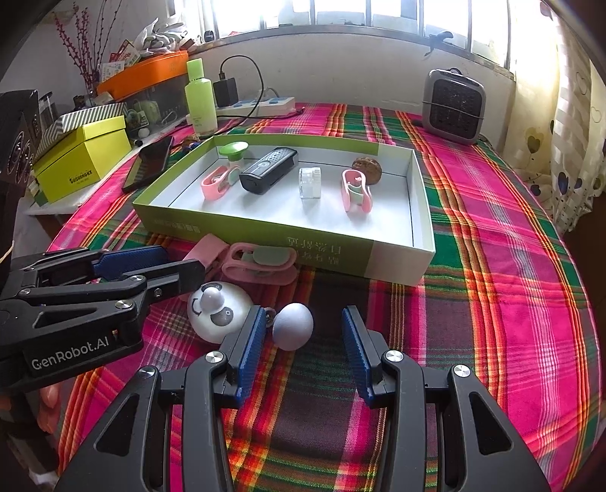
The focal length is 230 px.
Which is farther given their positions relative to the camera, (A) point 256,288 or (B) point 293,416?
(A) point 256,288

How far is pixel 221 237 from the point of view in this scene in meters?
0.161

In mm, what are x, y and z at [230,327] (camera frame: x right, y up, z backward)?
(-38, -40, -117)

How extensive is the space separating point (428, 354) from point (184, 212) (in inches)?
7.42

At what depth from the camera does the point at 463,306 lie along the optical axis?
0.130m

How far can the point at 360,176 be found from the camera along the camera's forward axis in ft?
0.672

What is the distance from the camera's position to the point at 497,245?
0.161m

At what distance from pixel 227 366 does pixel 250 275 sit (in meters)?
0.079

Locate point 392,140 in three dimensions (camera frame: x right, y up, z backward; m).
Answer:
(0.140, 0.173, -0.305)

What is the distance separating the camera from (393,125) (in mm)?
363

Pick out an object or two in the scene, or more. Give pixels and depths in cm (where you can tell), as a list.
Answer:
- small grey ball [292, 326]: 11.0 cm
- white panda toy [217, 312]: 11.9 cm
- yellow box [85, 159]

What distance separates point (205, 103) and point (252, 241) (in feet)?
1.131

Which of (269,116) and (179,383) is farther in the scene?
(269,116)

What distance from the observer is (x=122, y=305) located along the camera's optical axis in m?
0.062

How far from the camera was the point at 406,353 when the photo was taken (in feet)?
0.381

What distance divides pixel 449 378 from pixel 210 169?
0.302 m

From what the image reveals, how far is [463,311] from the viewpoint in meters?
0.127
